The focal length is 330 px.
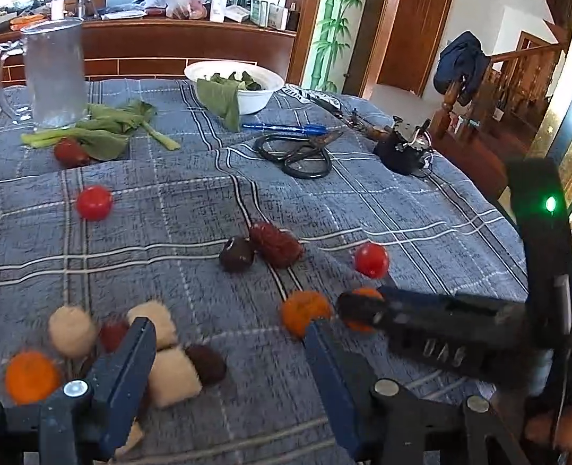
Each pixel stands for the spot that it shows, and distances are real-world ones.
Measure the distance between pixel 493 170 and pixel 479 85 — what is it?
0.767 m

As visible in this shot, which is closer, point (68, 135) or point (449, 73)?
point (68, 135)

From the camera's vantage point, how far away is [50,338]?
15.4cm

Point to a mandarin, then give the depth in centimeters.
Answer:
(31, 375), 11.6 centimeters

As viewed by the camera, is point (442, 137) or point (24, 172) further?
point (442, 137)

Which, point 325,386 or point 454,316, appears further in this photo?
point 454,316

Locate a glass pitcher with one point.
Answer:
[55,75]

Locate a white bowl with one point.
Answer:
(241,86)

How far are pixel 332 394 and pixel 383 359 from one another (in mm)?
147

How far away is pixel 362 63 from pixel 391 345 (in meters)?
1.043

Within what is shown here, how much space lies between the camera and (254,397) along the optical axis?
0.559ft

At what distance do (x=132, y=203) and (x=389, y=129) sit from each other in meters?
0.395

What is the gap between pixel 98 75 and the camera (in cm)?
71.5

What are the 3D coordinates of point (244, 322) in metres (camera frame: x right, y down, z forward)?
(-0.026, 0.059, 0.206)

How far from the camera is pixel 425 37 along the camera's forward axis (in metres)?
3.740

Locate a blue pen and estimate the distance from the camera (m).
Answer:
(283, 126), 0.426 m

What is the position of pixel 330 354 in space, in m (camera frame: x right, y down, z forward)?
(0.014, 0.036, 0.091)

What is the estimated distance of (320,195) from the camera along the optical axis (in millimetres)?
341

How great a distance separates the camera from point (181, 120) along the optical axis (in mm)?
402

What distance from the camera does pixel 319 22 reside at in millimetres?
910

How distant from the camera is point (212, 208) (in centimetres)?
27.7
